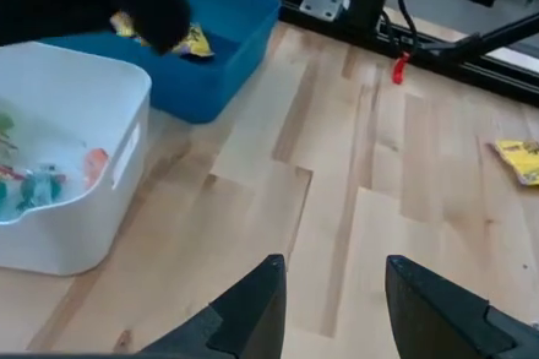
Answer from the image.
Measured from the fingertips, the yellow candy packet at x=538, y=172 is 431 mm away.
